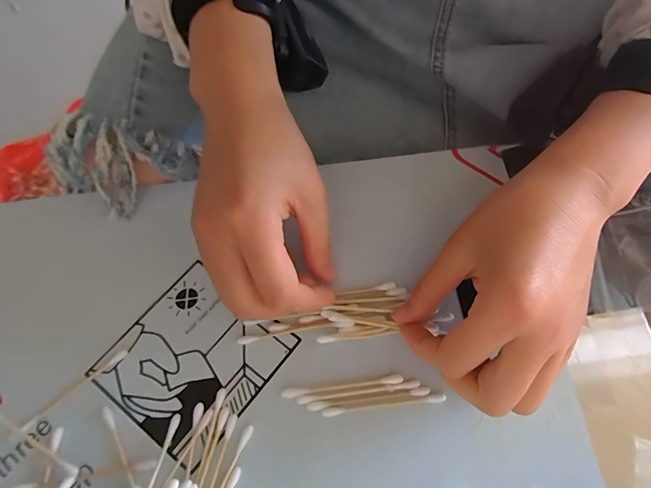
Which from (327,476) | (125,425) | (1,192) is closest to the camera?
(327,476)

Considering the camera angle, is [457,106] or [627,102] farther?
[457,106]

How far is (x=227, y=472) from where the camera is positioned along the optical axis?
21.5 cm

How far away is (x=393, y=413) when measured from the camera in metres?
0.218

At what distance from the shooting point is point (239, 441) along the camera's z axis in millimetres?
220

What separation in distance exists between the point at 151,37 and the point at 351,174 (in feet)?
0.531

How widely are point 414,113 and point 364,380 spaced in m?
0.217

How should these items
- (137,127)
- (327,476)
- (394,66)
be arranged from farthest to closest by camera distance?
(394,66), (137,127), (327,476)

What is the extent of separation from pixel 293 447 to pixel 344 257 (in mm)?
121

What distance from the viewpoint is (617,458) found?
0.199m

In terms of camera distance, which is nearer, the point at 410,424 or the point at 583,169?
the point at 583,169

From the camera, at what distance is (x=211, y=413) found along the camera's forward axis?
227 mm

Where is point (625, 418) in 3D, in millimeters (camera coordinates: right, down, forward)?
(176, 102, 208)

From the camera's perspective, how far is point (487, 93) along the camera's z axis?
0.276m

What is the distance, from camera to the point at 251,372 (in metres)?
0.236

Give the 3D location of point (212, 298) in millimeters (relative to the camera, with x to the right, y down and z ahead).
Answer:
(-72, 35, 255)

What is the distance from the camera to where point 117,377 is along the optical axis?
242mm

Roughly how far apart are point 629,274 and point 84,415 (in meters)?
0.342

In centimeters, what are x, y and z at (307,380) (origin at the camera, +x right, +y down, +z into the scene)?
(-1.0, 8.1, 22.9)

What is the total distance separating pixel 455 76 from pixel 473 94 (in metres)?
0.019

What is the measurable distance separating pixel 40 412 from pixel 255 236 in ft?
0.560

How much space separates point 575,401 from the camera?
0.703 ft

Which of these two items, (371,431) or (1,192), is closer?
(371,431)
